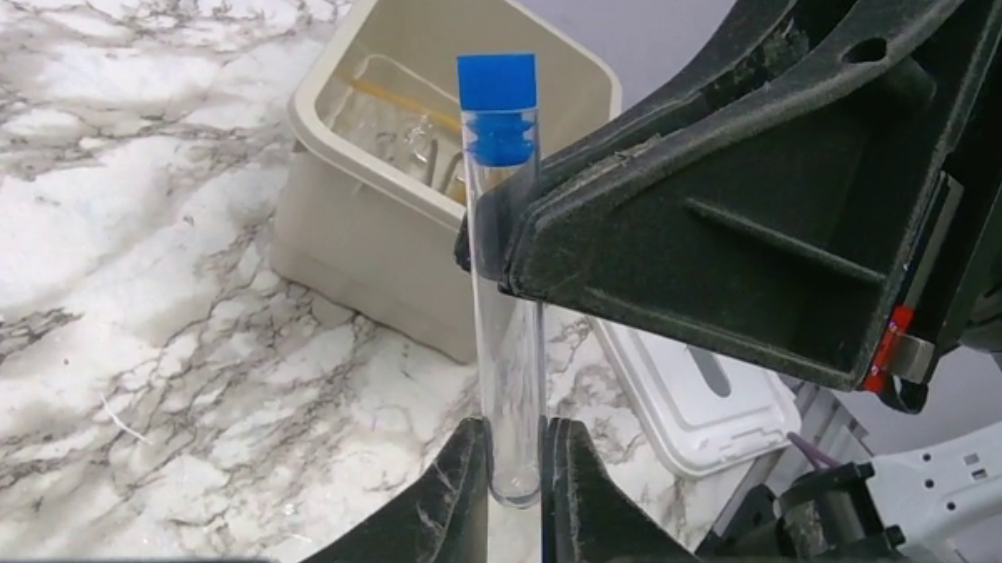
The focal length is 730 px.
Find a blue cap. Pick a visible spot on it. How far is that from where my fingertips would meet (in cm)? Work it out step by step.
Where the fingertips would meet: pixel (524, 436), depth ≈ 14.9 cm
Blue cap: pixel (496, 76), depth ≈ 11.2 cm
Ahead = object depth - fingertip depth = 11.2 - 14.9 = -3.7 cm
Right of the fingertips ≈ -0.2 cm
Down from the fingertips ≈ -6.0 cm
Distance = √(ahead² + right² + down²) = √((-3.7)² + (-0.2)² + (-6.0)²) = 7.1 cm
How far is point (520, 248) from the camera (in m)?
0.115
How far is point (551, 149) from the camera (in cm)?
67.6
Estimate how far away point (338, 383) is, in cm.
48.2
